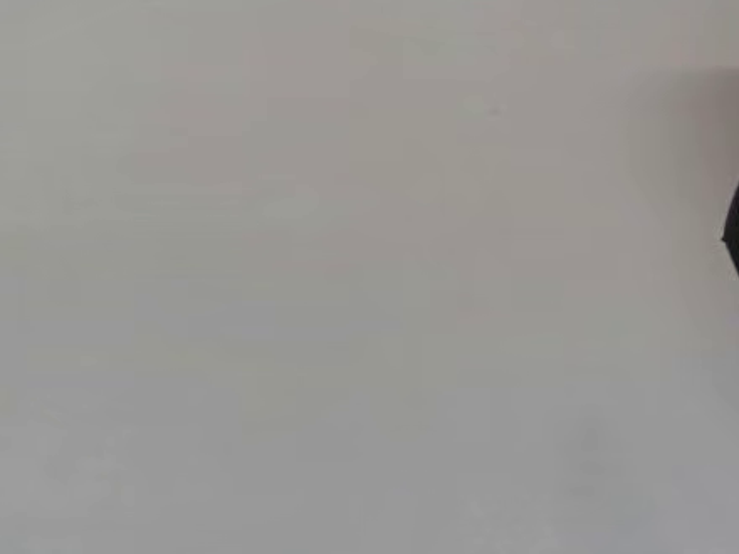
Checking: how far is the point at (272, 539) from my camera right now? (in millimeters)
305 mm
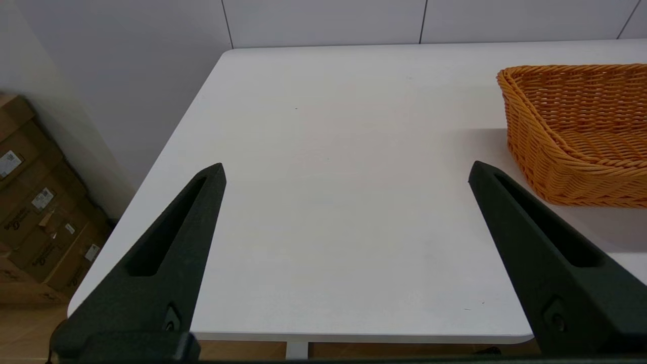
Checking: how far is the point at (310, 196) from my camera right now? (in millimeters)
375 mm
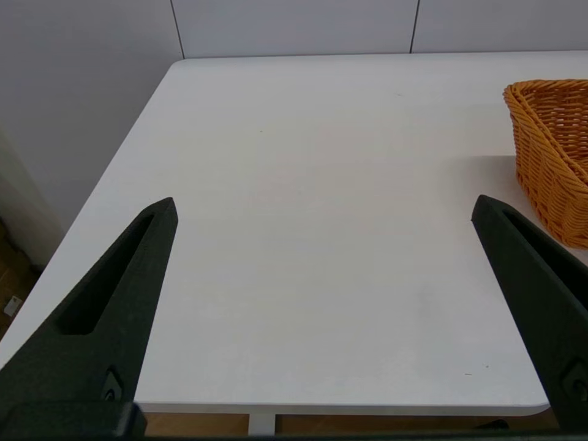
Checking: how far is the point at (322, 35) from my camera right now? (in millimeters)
672 mm
